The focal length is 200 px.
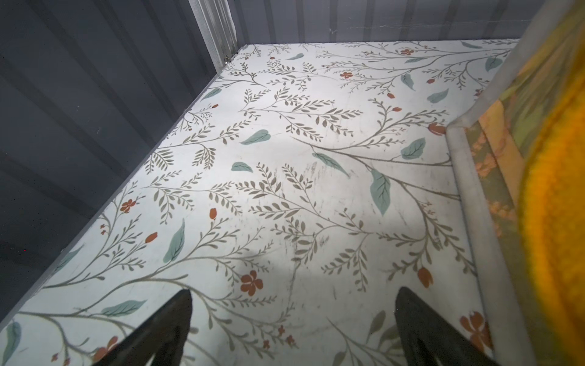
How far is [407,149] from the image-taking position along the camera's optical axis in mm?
182

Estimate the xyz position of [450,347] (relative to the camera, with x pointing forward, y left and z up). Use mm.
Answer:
(64, -50, -48)

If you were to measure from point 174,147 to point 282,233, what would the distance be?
6.30 inches

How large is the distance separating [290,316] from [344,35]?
1.303 ft

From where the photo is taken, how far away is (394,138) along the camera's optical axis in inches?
7.53

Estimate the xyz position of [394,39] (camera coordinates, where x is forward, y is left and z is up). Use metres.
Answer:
(0.336, -0.167, 0.220)

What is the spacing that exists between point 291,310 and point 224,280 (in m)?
0.049

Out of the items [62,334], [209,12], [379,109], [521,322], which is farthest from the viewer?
[209,12]

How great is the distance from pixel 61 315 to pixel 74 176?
0.502ft

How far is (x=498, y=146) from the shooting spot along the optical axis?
14.0 centimetres

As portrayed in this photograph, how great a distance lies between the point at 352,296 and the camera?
0.405 ft

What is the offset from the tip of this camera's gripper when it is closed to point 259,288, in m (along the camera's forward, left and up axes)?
(0.038, 0.021, -0.014)

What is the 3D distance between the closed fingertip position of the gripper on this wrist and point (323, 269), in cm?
4.4

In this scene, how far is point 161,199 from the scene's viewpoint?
187mm

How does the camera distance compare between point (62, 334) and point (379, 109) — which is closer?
point (62, 334)

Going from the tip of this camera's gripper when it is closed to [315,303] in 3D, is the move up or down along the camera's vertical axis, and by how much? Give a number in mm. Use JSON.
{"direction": "down", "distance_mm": 18}

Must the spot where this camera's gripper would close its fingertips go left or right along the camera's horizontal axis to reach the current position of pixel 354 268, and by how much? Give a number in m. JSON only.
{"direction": "right", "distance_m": 0.040}

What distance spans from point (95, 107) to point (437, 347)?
1.181 ft

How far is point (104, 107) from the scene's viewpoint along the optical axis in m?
0.253

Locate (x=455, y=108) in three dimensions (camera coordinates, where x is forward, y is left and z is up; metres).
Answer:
(0.204, -0.163, 0.070)

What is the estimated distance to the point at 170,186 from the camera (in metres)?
0.194

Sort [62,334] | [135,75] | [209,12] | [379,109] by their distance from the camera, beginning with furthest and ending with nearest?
1. [209,12]
2. [135,75]
3. [379,109]
4. [62,334]

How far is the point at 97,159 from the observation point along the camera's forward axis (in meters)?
0.247

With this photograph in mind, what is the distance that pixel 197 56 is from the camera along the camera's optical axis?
0.376 m

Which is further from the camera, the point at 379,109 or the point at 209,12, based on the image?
the point at 209,12

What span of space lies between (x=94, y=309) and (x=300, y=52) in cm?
35.6

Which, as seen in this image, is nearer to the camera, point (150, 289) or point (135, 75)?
point (150, 289)
